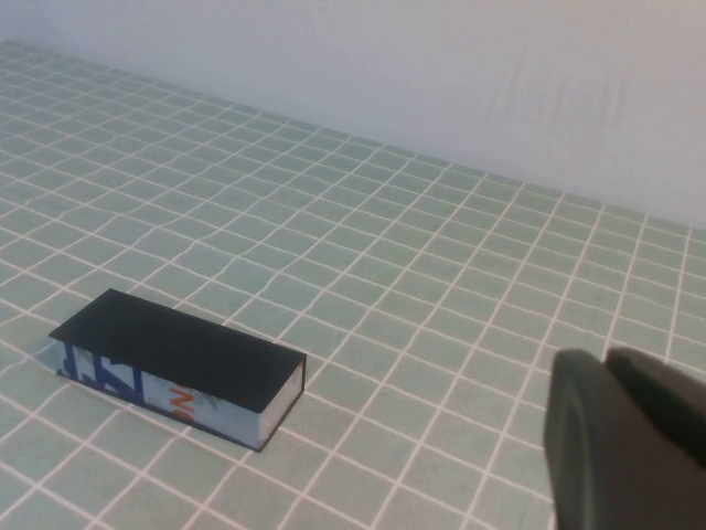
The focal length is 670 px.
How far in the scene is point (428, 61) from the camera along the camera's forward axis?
805 millimetres

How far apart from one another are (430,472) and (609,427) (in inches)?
16.33

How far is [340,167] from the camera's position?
0.887 m

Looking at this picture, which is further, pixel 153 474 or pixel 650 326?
pixel 650 326

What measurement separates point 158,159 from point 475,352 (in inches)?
19.53

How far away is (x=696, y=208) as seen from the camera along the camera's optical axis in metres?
0.735

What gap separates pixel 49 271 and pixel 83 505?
0.921ft

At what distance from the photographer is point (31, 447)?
1.517ft

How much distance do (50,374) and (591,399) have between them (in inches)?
19.93

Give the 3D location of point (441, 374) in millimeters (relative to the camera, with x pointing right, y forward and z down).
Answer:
(76, 563, 80)

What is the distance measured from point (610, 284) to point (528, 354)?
0.556 ft

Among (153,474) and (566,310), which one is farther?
(566,310)

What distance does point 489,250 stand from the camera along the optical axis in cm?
74.5

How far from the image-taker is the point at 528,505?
0.467 meters

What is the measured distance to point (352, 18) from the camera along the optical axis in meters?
0.828

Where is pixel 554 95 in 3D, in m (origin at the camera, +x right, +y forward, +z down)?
(0.228, 0.754, -0.206)

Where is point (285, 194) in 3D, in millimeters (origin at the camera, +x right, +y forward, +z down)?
(-80, 810, -103)

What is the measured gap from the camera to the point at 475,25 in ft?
2.484

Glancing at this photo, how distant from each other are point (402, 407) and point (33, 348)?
301 mm

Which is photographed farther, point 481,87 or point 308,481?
point 481,87

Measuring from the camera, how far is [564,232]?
790mm
